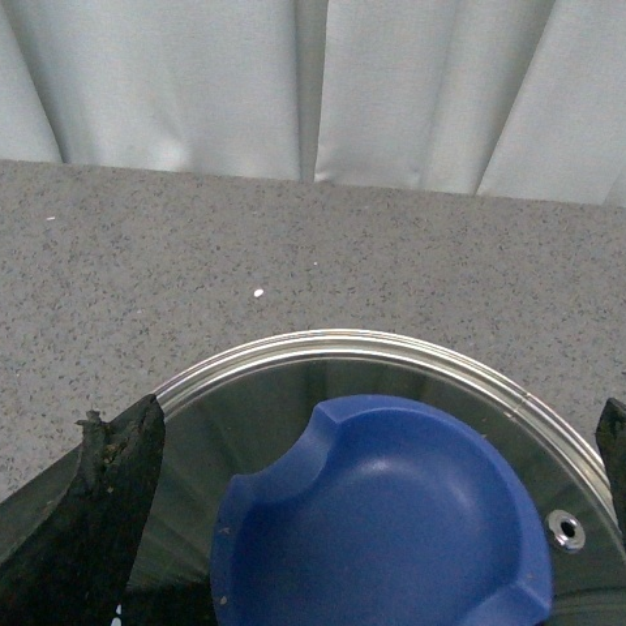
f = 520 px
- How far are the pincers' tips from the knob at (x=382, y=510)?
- That's about 0.018 meters.
